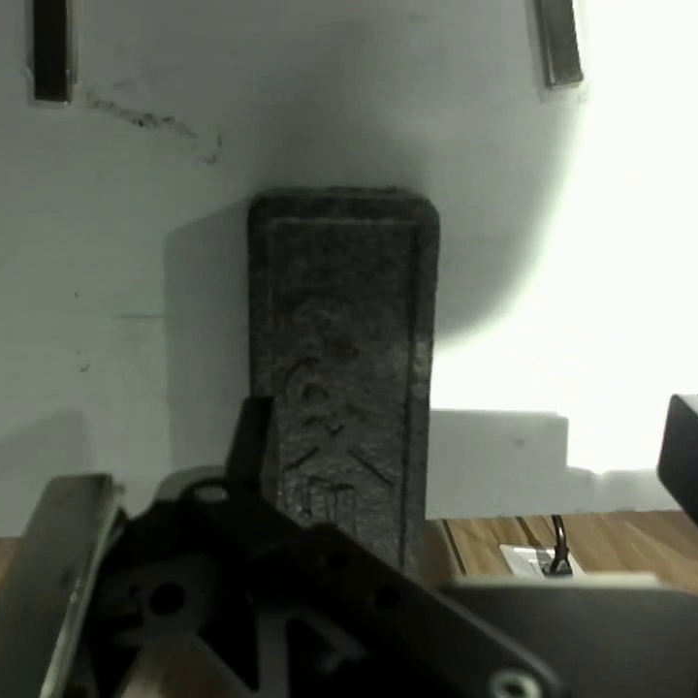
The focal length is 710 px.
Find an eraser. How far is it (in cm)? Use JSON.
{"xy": [344, 292], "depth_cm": 18.3}
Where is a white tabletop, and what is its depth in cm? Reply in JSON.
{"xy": [7, 232], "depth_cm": 20.9}
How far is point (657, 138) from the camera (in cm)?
20.1
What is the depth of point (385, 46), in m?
0.20
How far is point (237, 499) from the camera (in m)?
0.11
